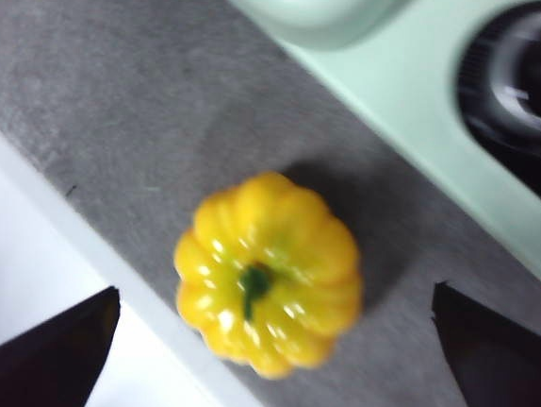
Question: is the camera less than 20 inches away from the yellow pumpkin at pixel <269, 273>
Answer: Yes.

Question: Say whether the spot at pixel <33, 232> is located less than 20 inches from the camera that shot this.
Answer: Yes.

Question: distance from camera to the spot at pixel <533, 51>? Give it in inches. Reply in plain English.
Answer: The spot at pixel <533, 51> is at a depth of 4.5 inches.

Question: Depth of the spot at pixel <344, 163> from the viewer? Give it in inches. Reply in plain English.
Answer: Looking through the camera, the spot at pixel <344, 163> is about 8.1 inches away.

Question: Work out how far the yellow pumpkin at pixel <269, 273> is from the spot at pixel <76, 51>. Give it in inches. Reply in plain English.
Answer: The real-world distance between the yellow pumpkin at pixel <269, 273> and the spot at pixel <76, 51> is approximately 6.8 inches.

Question: Depth of the spot at pixel <388, 396> from the viewer? Give it in inches. Reply in plain English.
Answer: The distance from the camera to the spot at pixel <388, 396> is 8.4 inches.

